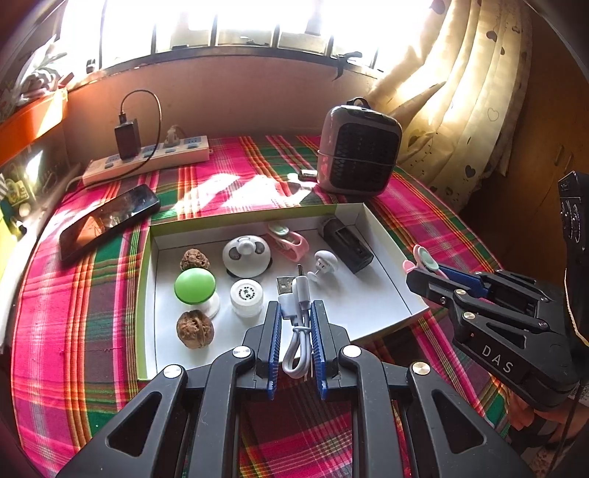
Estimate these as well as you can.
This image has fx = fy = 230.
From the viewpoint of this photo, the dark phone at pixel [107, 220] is 21.5 cm away.
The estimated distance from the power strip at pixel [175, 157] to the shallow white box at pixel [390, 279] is 37.6 cm.
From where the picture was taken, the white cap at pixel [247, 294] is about 17.5 cm away.
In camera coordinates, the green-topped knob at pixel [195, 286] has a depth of 15.7 cm.
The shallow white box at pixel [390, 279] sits 23.1 cm from the camera.
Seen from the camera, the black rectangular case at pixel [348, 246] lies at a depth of 22.7 cm.
